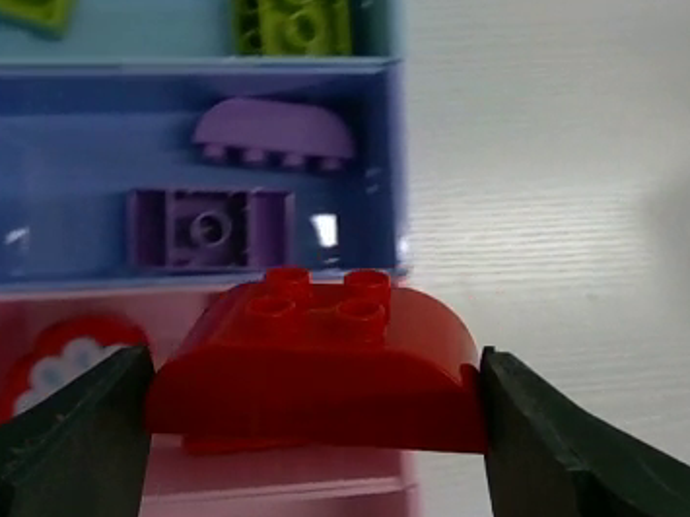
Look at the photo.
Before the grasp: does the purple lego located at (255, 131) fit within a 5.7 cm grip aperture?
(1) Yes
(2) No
(1) Yes
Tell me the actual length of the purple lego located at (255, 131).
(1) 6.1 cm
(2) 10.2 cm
(1) 6.1 cm
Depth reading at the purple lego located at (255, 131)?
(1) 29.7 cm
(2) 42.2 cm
(1) 29.7 cm
